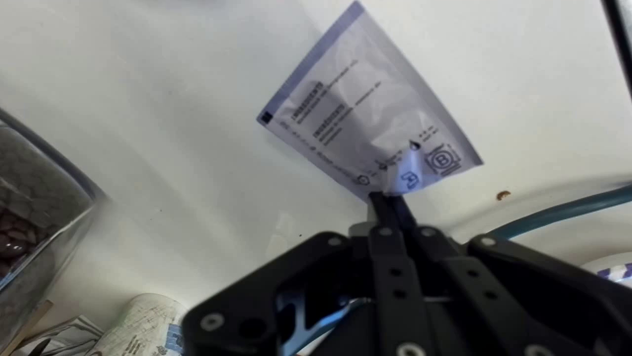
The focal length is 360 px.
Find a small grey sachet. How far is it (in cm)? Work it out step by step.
Pixel: (368, 104)
Edges: (305, 57), (415, 190)
Size in pixels = √((415 - 305)² + (190 - 57)²) = 173 px
Actual size ≈ 7.4 cm
Depth = focal length × actual size / size in pixels = 360 × 7.4 / 173 = 15.4 cm
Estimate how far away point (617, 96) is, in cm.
17.9
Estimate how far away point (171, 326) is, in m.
0.297
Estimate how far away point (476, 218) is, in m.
0.228
